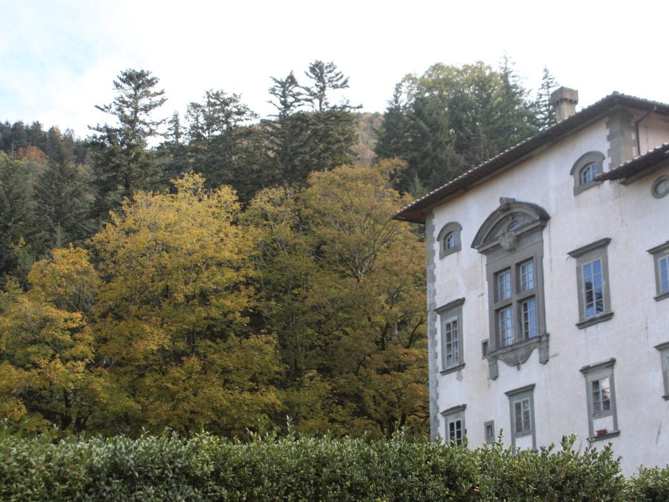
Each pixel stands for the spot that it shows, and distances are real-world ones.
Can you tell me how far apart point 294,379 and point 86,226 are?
98.4ft

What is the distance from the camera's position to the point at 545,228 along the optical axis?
29625mm

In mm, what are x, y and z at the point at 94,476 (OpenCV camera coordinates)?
(-3415, 3207, 14664)

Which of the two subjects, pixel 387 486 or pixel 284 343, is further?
pixel 284 343

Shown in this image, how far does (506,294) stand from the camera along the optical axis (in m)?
31.0

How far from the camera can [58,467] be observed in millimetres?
14420

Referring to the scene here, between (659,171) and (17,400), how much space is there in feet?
81.7

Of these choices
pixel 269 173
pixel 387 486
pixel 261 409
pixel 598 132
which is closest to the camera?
pixel 387 486

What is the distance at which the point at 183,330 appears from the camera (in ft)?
137

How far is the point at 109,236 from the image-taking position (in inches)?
1694

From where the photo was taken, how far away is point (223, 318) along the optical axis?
42.5m

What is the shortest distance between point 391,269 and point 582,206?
14585 millimetres

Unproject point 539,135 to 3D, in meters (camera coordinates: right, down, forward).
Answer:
(5.87, -3.30, 29.35)

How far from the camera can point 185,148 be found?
7139cm

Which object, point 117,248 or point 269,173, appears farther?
point 269,173

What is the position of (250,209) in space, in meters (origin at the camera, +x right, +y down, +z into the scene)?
(-3.93, -1.91, 47.90)

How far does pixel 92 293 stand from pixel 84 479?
29317mm

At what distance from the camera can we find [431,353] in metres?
34.0

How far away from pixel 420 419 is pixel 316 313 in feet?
21.2

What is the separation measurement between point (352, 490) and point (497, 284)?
51.5ft

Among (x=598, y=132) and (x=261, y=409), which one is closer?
(x=598, y=132)

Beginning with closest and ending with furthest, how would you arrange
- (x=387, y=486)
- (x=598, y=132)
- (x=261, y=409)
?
(x=387, y=486)
(x=598, y=132)
(x=261, y=409)

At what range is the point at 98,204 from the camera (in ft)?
199
